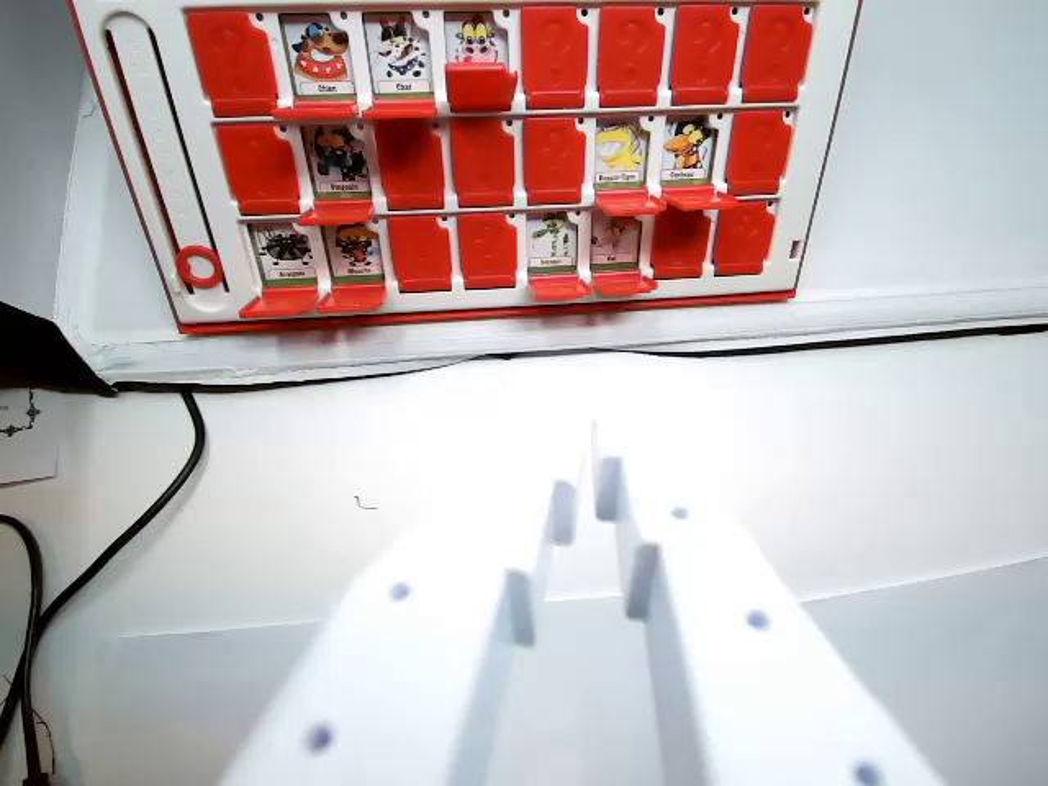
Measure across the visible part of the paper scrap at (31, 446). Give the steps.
Real size ≈ 4.5 cm
Edges: (31, 392), (31, 482)
Size in the image = 482 - 392 = 90 px
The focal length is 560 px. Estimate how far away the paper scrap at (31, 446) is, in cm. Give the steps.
Distance from the camera = focal length * real size / size in the image = 560 * 4.5 / 90 = 28.0 cm
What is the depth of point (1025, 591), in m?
0.278
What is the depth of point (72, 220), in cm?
29.8
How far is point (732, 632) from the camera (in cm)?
5.8
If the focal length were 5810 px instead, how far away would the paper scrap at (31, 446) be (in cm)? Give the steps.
Distance from the camera = focal length * real size / size in the image = 5810 * 4.5 / 90 = 290.5 cm
